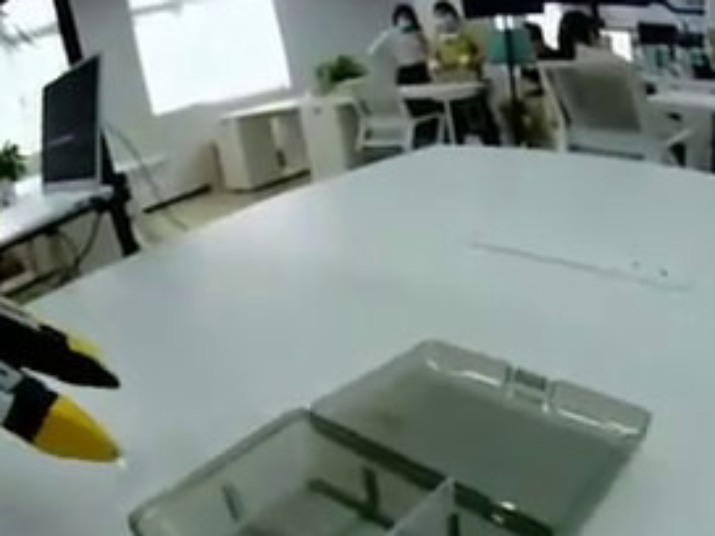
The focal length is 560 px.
(1) Identify whichever of pixel x=235, y=324 and pixel x=324, y=140 lies farther from the camera.
Solution: Farther: pixel x=324, y=140
(2) Would pixel x=550, y=526 be more than 90 mm from the camera in this shot? True or false?
Solution: true
(3) Say which is more distant from the camera: pixel x=527, y=505 or pixel x=85, y=405.
Solution: Pixel x=85, y=405, by depth.
(4) dist pixel x=527, y=505 to pixel x=235, y=324?
Solution: About 361 mm.
(5) Which one's further back, pixel x=387, y=24 or pixel x=603, y=266?
Solution: That's pixel x=387, y=24.
(6) how far away is pixel x=324, y=140 from pixel x=550, y=526
Solution: That's roughly 3929 mm.
(7) Distance from pixel x=603, y=266 to pixel x=387, y=24?
Solution: That's roughly 6398 mm.
